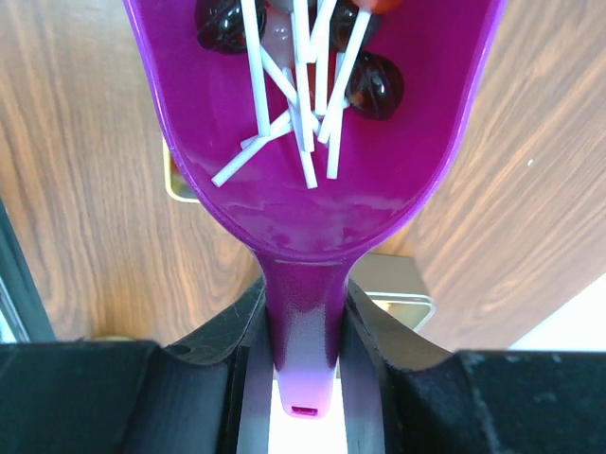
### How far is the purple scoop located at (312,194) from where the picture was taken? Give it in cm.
It's about 9.0 cm away.

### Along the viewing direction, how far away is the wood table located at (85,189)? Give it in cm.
Its depth is about 28.6 cm.

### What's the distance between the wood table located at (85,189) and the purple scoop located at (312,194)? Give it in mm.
Approximately 264 mm.

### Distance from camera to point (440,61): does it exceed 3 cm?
Yes.

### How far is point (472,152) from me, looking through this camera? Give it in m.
Maybe 0.323 m.

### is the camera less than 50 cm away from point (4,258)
Yes.

